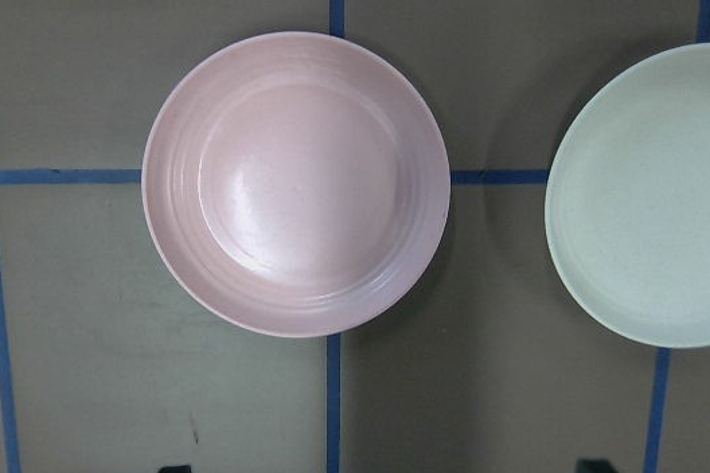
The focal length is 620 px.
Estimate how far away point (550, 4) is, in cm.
40.9
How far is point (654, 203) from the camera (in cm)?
42.9
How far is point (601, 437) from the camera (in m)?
0.473
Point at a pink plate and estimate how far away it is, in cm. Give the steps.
Position in the image: (296, 176)
Endpoints: (187, 76), (404, 292)
Size in pixels = √((404 - 187)² + (292 - 76)²) = 306 px
Physical size ≈ 20.2 cm
Depth = focal length · physical size / size in pixels = 620 · 20.2 / 306 = 40.9 cm
